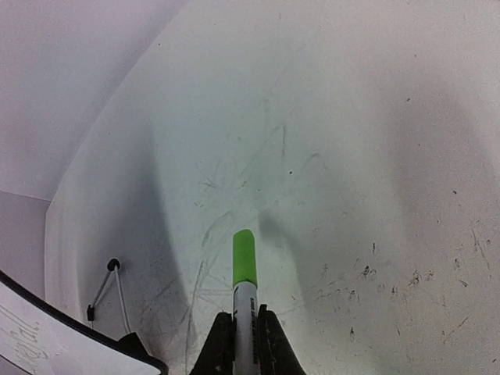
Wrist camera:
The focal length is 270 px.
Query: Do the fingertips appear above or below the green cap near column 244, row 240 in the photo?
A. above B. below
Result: B. below
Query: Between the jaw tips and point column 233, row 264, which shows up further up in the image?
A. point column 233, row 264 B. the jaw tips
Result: A. point column 233, row 264
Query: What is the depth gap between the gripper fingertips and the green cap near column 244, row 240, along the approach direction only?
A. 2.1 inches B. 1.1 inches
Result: A. 2.1 inches
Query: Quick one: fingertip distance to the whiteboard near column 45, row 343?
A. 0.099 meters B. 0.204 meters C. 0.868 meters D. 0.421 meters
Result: B. 0.204 meters
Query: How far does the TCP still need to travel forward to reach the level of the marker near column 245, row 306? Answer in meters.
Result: 0.005 meters.
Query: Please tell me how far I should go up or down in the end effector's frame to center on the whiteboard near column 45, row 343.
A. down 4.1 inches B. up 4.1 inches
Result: A. down 4.1 inches
